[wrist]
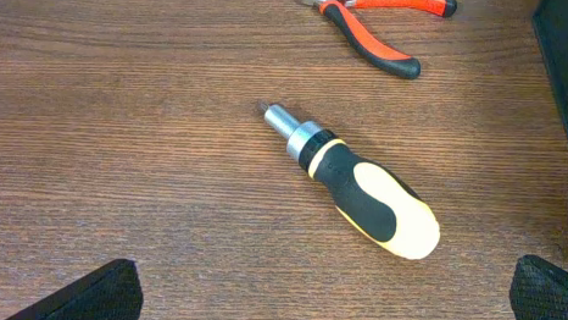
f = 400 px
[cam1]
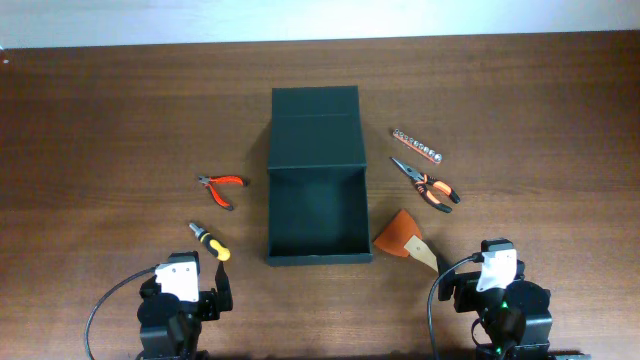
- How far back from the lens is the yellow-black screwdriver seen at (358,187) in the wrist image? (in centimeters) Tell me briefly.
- Estimated at 17.8 cm.
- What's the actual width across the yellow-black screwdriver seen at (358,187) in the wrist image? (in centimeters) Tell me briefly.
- Something like 2.4 cm.
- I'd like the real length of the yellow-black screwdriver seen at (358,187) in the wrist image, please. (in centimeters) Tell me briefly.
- It comes to about 11.3 cm.
